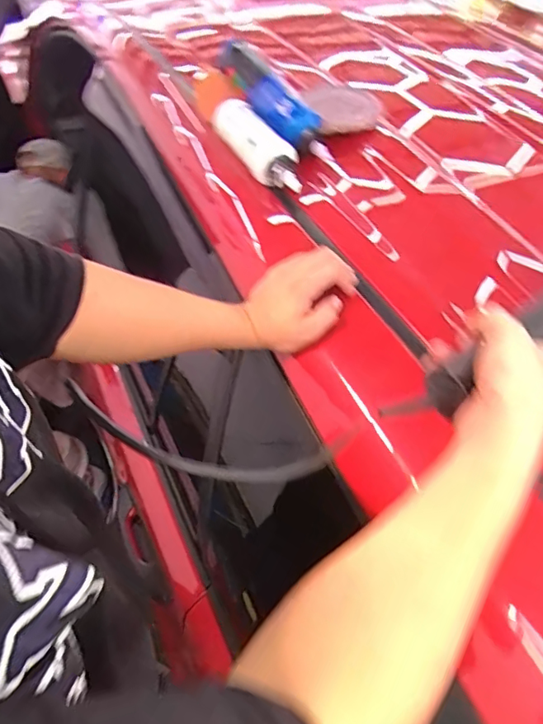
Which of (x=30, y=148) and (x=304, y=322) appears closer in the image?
(x=304, y=322)

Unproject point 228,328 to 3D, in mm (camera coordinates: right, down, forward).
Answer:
(-47, -36, 562)

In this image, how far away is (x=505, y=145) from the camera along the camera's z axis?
1884mm

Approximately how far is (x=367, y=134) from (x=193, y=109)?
460 mm

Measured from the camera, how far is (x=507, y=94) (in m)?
1.804

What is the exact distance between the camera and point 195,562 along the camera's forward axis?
908mm

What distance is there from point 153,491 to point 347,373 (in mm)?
517

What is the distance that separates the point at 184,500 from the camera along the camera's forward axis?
37.76 inches

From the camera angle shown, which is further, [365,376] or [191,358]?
[191,358]

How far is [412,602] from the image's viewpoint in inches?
10.97

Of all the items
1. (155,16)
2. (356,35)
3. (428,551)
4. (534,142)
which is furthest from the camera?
(534,142)

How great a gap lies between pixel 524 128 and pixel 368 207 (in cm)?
138.0

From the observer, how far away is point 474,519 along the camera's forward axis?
312mm

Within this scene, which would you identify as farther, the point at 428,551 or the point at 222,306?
the point at 222,306

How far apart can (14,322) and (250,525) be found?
789mm

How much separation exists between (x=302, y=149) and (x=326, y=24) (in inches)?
48.14

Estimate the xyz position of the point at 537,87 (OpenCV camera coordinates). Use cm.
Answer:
(83.4, -86.0, 164.1)

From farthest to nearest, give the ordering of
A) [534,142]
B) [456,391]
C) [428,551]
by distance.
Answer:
[534,142] → [456,391] → [428,551]

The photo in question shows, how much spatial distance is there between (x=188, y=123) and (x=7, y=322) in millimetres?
801

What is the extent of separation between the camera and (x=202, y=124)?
3.401ft

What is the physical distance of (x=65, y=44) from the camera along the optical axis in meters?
2.173

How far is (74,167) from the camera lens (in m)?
1.980

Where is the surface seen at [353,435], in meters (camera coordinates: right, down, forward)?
(0.103, 0.092, 0.655)
